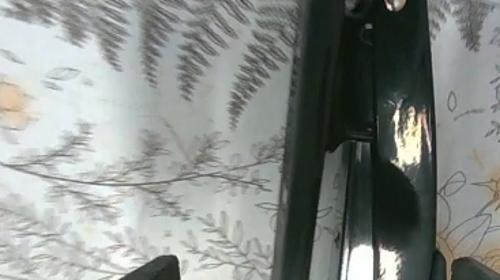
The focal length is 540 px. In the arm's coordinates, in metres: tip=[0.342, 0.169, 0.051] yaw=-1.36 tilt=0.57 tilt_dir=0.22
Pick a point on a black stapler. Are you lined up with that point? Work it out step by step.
Black stapler: pixel (367, 170)
Where the gripper would land: (314, 250)
Gap right in the picture ≈ 0.016 m
Gap up in the picture ≈ 0.023 m
Picture right, in the arm's axes = (cos(yaw), sin(yaw)) = (cos(-1.36), sin(-1.36)) = (0.209, -0.978)
Picture up, in the arm's axes = (-sin(yaw), cos(yaw)) = (0.978, 0.209)
Move = gap right · picture right + gap up · picture up = 0.016 · (0.209, -0.978) + 0.023 · (0.978, 0.209) = (0.026, -0.011) m
Target = tip + move = (0.342, 0.169) + (0.026, -0.011) = (0.368, 0.158) m
Distance to move = √(0.026² + (-0.011)²) = 0.028 m
Lined up (within 0.02 m)? 0.028 ≥ 0.02, so no
